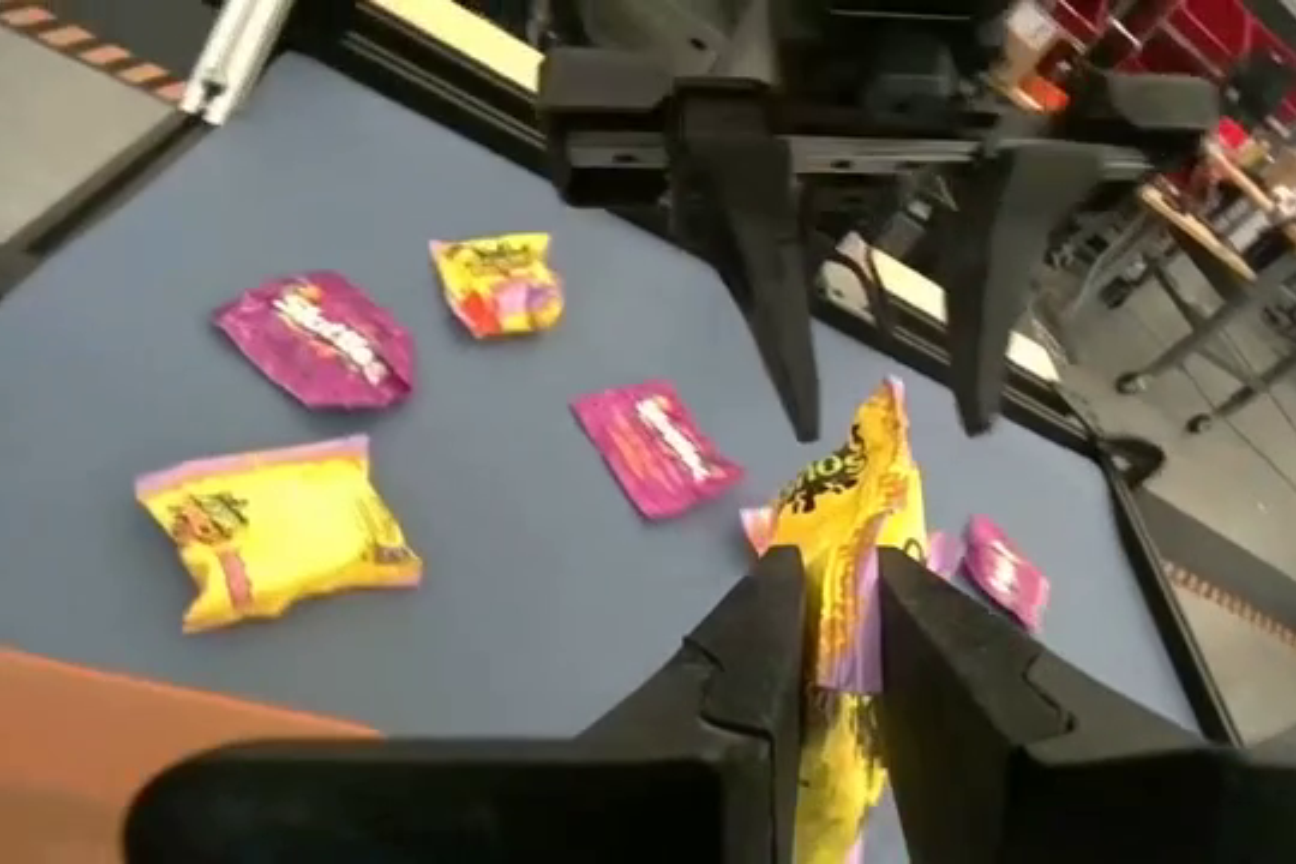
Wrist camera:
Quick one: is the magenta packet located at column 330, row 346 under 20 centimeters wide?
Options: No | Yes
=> Yes
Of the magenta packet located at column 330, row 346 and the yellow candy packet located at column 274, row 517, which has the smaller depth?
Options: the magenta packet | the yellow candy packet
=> the yellow candy packet
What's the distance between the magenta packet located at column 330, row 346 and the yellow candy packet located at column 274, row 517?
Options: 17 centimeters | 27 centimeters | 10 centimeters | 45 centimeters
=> 10 centimeters
